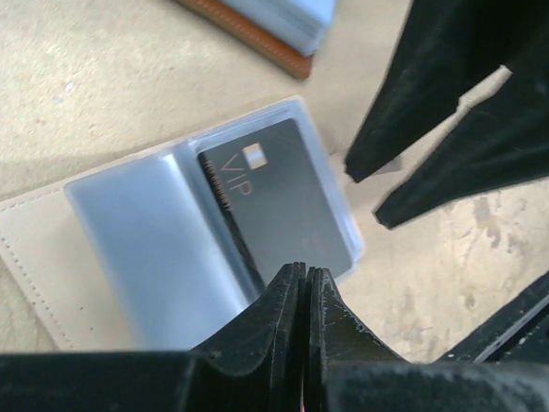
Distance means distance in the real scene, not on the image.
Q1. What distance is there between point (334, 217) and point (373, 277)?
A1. 65 mm.

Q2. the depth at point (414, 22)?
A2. 126 mm.

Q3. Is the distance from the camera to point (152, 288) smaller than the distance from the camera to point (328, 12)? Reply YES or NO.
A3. YES.

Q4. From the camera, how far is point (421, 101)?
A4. 143 mm.

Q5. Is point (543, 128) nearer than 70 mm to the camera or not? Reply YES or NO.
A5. NO.

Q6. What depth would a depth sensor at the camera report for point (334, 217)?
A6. 218 mm.

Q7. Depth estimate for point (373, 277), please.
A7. 258 mm.

